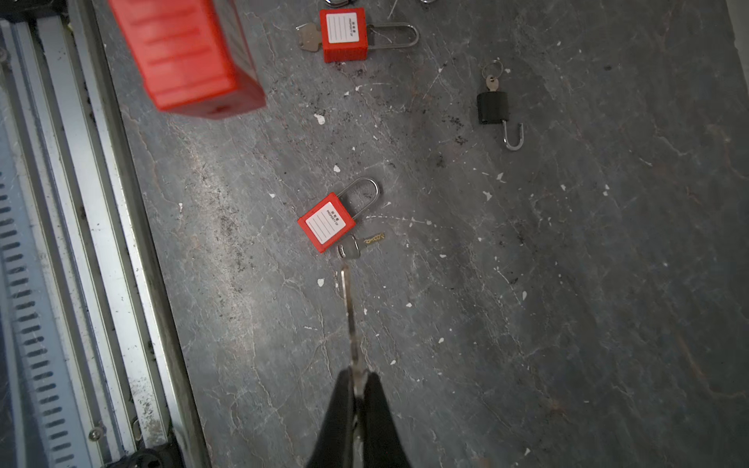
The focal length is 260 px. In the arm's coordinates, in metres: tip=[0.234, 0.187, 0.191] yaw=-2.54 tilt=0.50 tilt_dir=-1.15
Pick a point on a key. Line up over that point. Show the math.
Key: pixel (349, 247)
Where the gripper would land: (338, 290)
Gap right in the picture ≈ 0.012 m
Gap up in the picture ≈ 0.043 m
Picture right, in the arm's axes = (cos(yaw), sin(yaw)) = (cos(-2.54), sin(-2.54)) = (-0.824, -0.566)
Picture up, in the arm's axes = (-sin(yaw), cos(yaw)) = (0.566, -0.824)
Move = gap right * picture right + gap up * picture up = 0.012 * (-0.824, -0.566) + 0.043 * (0.566, -0.824) = (0.014, -0.042) m
Target = tip + move = (0.234, 0.187) + (0.014, -0.042) = (0.248, 0.145) m
Distance to move = sqrt(0.014^2 + (-0.042)^2) = 0.044 m
Lined up already (within 0.02 m)? 0.044 >= 0.02, so no
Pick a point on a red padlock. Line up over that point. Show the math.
Red padlock: pixel (326, 221)
Where the gripper would land: (338, 290)
Gap right in the picture ≈ -0.012 m
Gap up in the picture ≈ 0.067 m
Picture right, in the arm's axes = (cos(yaw), sin(yaw)) = (cos(-2.54), sin(-2.54)) = (-0.824, -0.566)
Picture up, in the arm's axes = (-sin(yaw), cos(yaw)) = (0.566, -0.824)
Move = gap right * picture right + gap up * picture up = -0.012 * (-0.824, -0.566) + 0.067 * (0.566, -0.824) = (0.048, -0.048) m
Target = tip + move = (0.234, 0.187) + (0.048, -0.048) = (0.282, 0.139) m
Distance to move = sqrt(0.048^2 + (-0.048)^2) = 0.068 m
Lined up already (within 0.02 m)? 0.068 >= 0.02, so no
